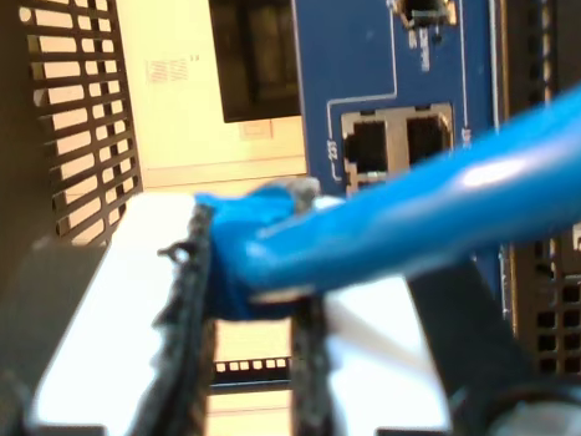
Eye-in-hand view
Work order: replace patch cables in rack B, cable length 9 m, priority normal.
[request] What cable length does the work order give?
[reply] The work order gives a cable length of 9 m.
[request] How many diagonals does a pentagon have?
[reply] A pentagon has five diagonals.
[request] Give the range difference of the point at x=6, y=177 relative to the point at x=315, y=158. In mm, please.
[reply] 178 mm.
[request] The point at x=327, y=9 and the point at x=39, y=16: which one is nearer to the camera?
[reply] The point at x=327, y=9.
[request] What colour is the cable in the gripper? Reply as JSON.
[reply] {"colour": "blue"}
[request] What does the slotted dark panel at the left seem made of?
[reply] Metal, by its look
[request] How far does the blue switch panel at x=391, y=34 lie from the point of view of this shot in mm?
[reply] 177 mm.
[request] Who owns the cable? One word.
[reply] Unknown
